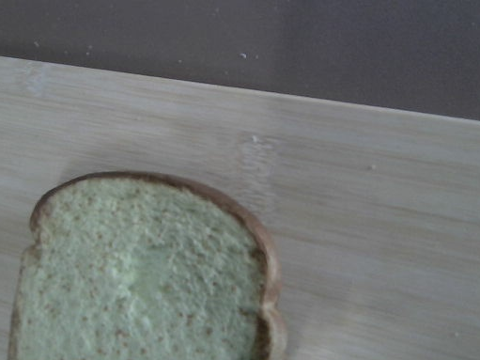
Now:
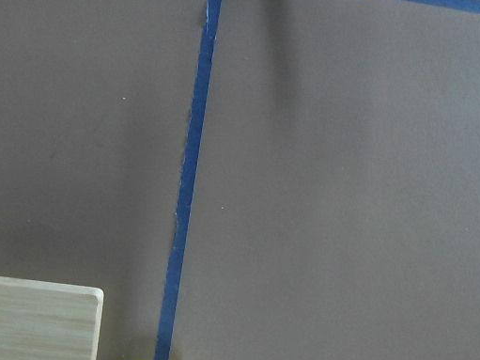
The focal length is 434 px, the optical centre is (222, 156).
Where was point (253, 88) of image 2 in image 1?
out of view
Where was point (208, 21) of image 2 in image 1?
out of view
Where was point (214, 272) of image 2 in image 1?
out of view
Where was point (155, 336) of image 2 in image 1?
out of view
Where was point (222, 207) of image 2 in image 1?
out of view
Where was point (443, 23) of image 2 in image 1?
out of view
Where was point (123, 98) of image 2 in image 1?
out of view
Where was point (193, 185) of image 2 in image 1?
out of view
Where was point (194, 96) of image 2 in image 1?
out of view
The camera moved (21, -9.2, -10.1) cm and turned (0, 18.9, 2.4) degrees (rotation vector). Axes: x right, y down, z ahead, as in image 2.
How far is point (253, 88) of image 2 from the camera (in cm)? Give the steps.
In image 1: out of view, so can't triangulate
Depth by eye ≈ 30.4 cm
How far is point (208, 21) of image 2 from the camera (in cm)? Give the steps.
In image 1: out of view, so can't triangulate
Depth by eye ≈ 30.3 cm
